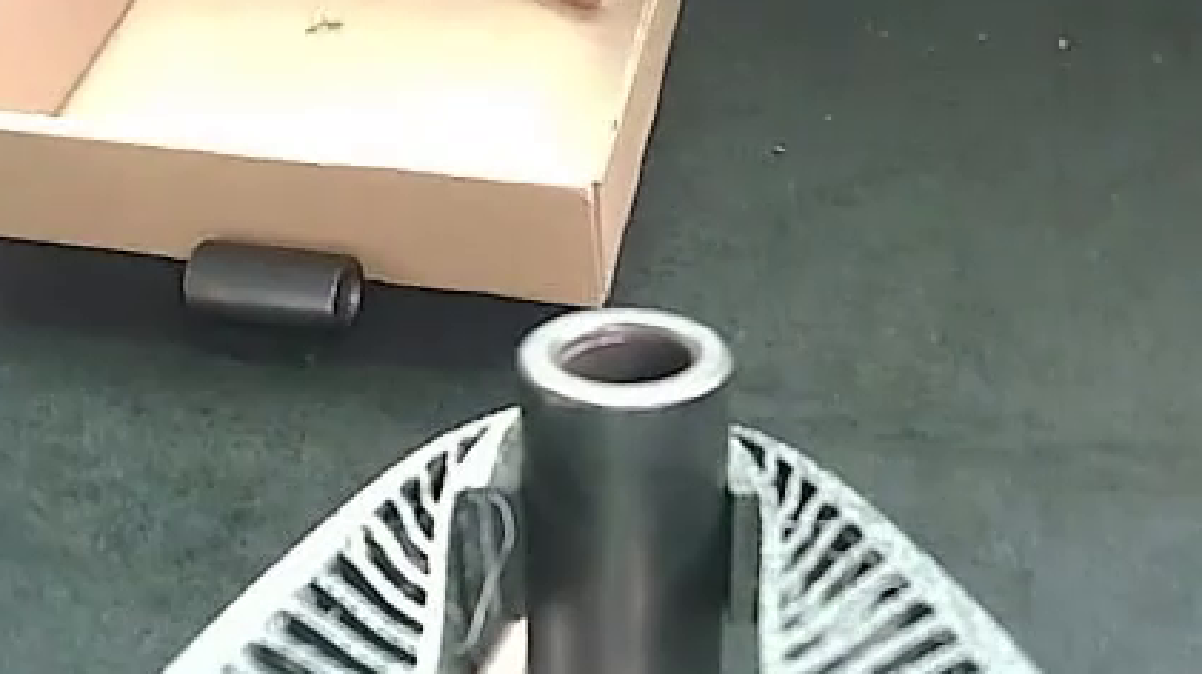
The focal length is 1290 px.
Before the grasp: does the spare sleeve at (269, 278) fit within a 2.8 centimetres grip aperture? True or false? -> True
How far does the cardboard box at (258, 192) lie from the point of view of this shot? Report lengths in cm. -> 28.4 centimetres
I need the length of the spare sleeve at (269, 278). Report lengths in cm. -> 3.9 centimetres
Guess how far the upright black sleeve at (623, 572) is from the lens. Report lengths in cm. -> 11.5 centimetres
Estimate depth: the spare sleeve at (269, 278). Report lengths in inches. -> 11.4 inches
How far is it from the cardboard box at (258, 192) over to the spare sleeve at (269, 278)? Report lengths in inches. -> 0.8 inches
